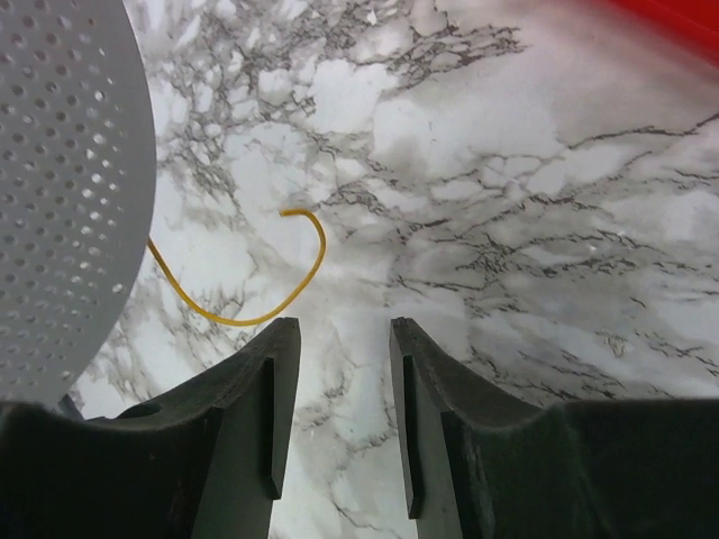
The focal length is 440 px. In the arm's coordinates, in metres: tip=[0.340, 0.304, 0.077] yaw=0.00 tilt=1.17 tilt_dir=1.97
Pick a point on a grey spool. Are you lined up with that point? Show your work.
Grey spool: pixel (75, 112)
Going straight down, the gripper lands at: (440, 330)
Gap right in the picture ~ -0.011 m
Gap up in the picture ~ 0.052 m
Picture right, in the arm's axes = (cos(yaw), sin(yaw)) = (cos(0.00), sin(0.00)) = (1.000, 0.000)
Picture up, in the arm's axes = (-sin(yaw), cos(yaw)) = (0.000, 1.000)
Move = gap right * picture right + gap up * picture up = -0.011 * (1.000, 0.000) + 0.052 * (0.000, 1.000) = (-0.011, 0.052) m
Target = tip + move = (0.340, 0.304) + (-0.011, 0.052) = (0.329, 0.356) m
Distance to move = sqrt((-0.011)**2 + 0.052**2) = 0.053 m
Lined up (within 0.02 m)? 0.053 >= 0.02, so no
